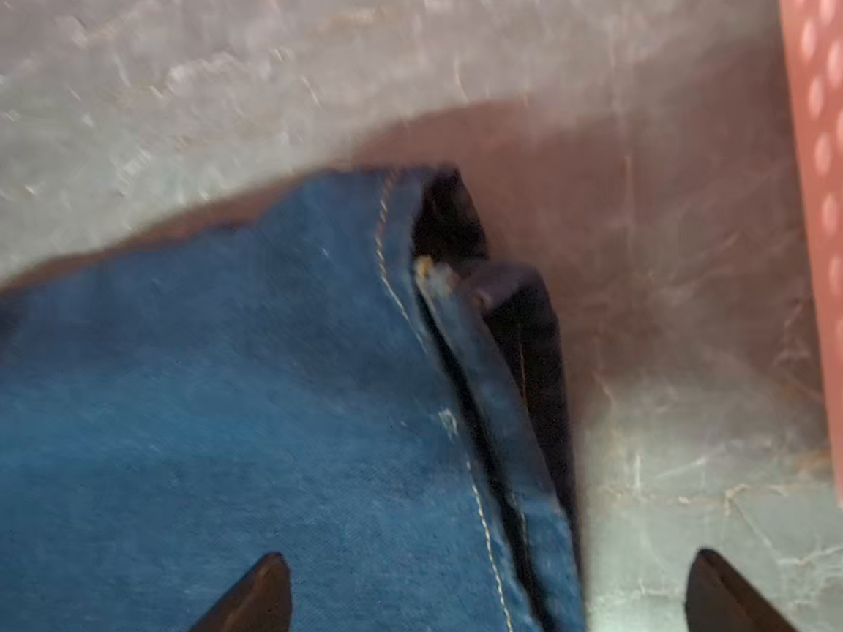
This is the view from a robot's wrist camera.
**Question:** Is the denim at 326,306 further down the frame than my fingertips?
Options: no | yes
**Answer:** no

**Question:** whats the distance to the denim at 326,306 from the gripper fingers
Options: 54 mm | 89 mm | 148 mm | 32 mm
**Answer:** 89 mm

